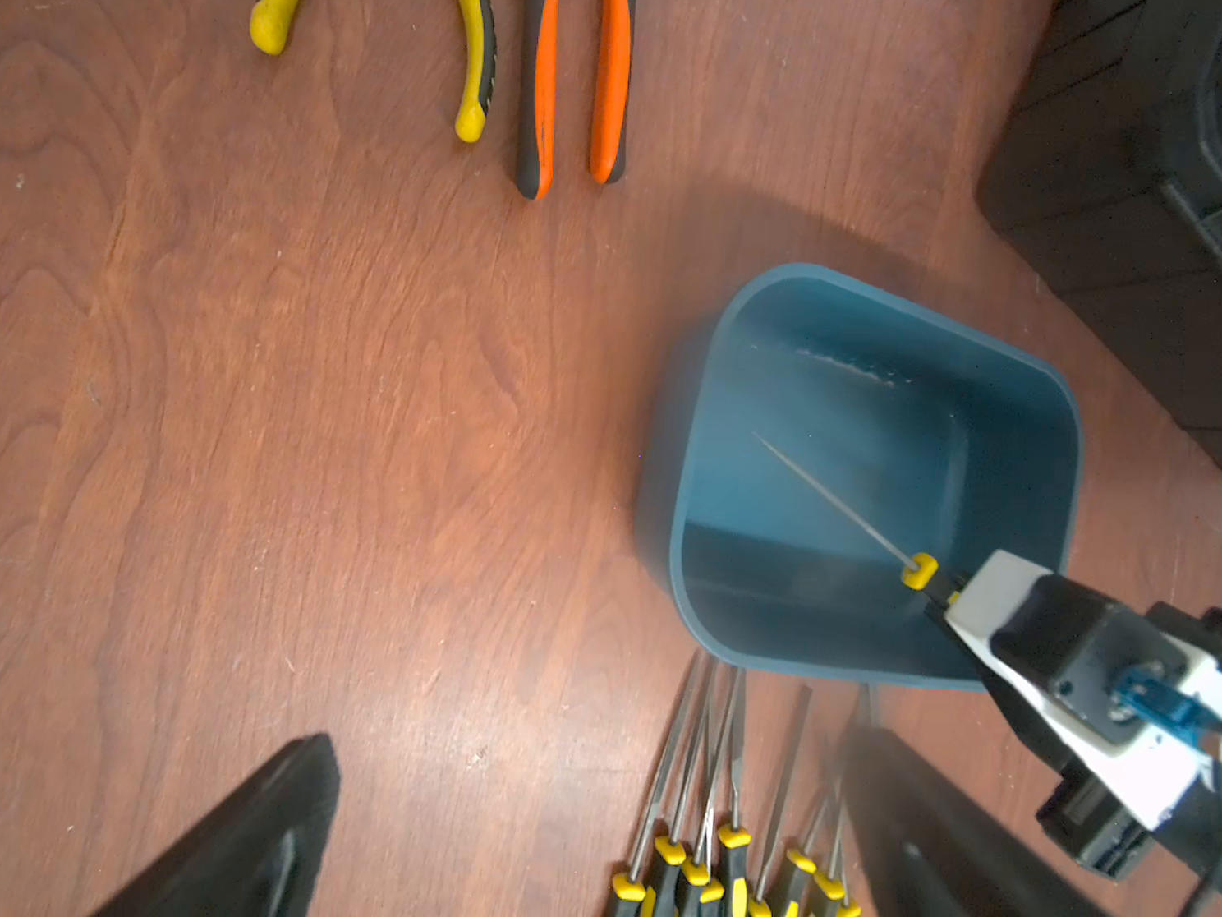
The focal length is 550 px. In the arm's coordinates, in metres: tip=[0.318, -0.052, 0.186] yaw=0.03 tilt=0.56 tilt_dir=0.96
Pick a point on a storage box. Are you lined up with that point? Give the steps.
Storage box: at (867, 408)
Where the gripper would land: (464, 535)
Offset right in the picture ≈ 0.239 m
Offset up in the picture ≈ 0.057 m
Picture right, in the arm's axes = (cos(yaw), sin(yaw)) = (cos(0.03), sin(0.03)) = (1.000, 0.030)
Picture up, in the arm's axes = (-sin(yaw), cos(yaw)) = (-0.030, 1.000)
Move = offset right · picture right + offset up · picture up = 0.239 · (1.000, 0.030) + 0.057 · (-0.030, 1.000) = (0.237, 0.064) m
New position = tip + move = (0.318, -0.052) + (0.237, 0.064) = (0.555, 0.012) m
Distance to move = √(0.237² + 0.064²) = 0.245 m
Lined up (within 0.02 m)? 0.245 ≥ 0.02, so no
